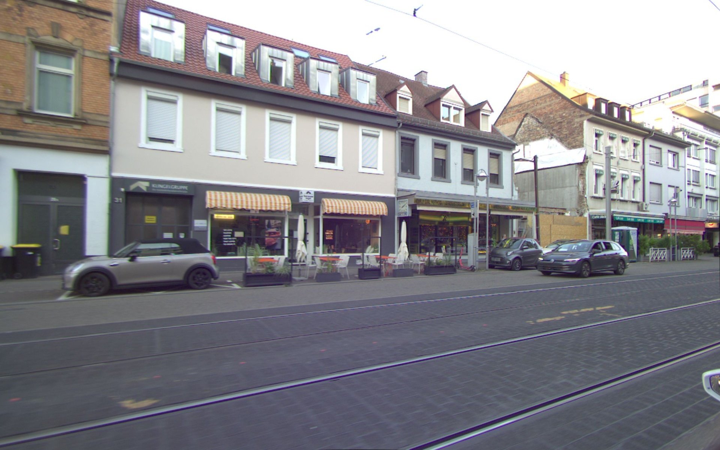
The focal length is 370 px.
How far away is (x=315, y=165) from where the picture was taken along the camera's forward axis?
17118mm

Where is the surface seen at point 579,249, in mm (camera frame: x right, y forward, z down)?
(8645, 14757, 824)

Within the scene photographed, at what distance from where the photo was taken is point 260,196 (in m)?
15.4

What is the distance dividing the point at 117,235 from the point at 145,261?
14.5 ft

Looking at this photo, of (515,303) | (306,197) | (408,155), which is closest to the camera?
(515,303)

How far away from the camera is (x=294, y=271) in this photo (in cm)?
1461

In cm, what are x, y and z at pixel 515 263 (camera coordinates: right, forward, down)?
(730, 1767, 163)

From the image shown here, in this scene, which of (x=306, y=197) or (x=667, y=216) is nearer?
(x=306, y=197)

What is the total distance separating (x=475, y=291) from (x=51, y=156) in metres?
14.0

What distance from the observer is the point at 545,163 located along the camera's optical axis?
1207 inches

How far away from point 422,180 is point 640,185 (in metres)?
24.7

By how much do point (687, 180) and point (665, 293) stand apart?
41060 mm

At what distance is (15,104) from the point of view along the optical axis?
11.8m

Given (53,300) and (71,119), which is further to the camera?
(71,119)

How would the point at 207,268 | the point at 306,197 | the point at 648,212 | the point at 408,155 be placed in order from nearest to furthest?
the point at 207,268 < the point at 306,197 < the point at 408,155 < the point at 648,212

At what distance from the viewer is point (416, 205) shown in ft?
59.1

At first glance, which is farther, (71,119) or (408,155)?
(408,155)

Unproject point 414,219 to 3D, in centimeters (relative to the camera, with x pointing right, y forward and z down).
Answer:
(283, 2029, -44)

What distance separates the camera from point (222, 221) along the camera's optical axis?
2013 centimetres

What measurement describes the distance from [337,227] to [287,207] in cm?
840

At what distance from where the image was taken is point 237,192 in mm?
15086

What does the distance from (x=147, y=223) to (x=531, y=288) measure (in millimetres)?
13444

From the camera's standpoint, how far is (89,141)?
12780 mm
